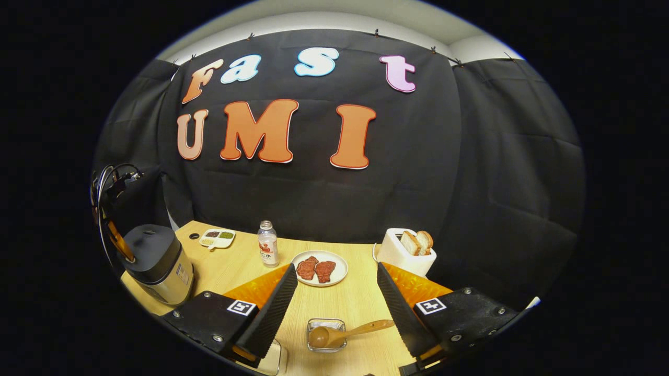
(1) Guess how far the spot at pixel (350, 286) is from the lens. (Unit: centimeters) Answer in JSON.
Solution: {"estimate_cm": 46.4}
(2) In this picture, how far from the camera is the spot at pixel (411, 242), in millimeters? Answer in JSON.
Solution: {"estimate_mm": 454}
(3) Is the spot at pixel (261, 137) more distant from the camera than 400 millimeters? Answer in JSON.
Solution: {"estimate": true}
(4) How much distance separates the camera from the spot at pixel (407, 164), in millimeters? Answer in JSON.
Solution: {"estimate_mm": 700}
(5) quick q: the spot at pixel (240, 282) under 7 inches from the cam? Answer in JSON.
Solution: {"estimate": false}
